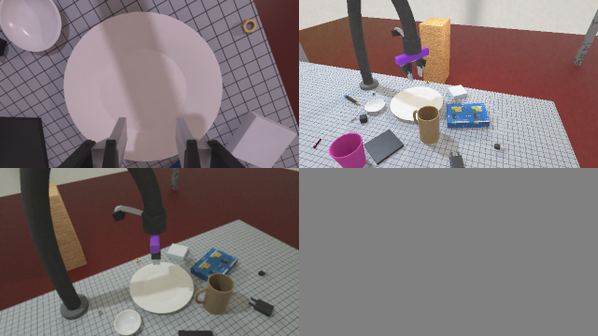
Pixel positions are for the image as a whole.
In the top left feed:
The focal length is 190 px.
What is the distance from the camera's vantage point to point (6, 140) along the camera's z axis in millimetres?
316

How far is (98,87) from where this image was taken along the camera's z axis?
0.955ft

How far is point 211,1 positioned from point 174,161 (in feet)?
0.85

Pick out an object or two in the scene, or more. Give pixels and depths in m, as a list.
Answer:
- tile [22,143]: 0.317 m
- nut [252,26]: 0.262 m
- box [260,140]: 0.295 m
- plate [143,82]: 0.288 m
- bowl [30,23]: 0.265 m

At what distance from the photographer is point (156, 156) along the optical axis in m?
0.31

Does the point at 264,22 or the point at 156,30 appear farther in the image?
the point at 264,22

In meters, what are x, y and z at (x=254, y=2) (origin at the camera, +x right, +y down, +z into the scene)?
(0.537, -0.418, 0.990)

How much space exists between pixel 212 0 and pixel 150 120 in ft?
0.63

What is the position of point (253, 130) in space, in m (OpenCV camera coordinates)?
(0.156, 0.069, 0.290)

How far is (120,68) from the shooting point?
28.2 centimetres

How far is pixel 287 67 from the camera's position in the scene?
109.0cm

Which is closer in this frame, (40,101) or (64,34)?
(64,34)

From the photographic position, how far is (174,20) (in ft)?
0.82

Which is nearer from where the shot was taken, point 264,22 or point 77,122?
point 77,122

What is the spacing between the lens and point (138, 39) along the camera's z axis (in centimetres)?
26.4

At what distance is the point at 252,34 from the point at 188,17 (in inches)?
3.65

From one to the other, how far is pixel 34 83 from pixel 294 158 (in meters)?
0.44

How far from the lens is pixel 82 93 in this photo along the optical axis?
28.7 cm
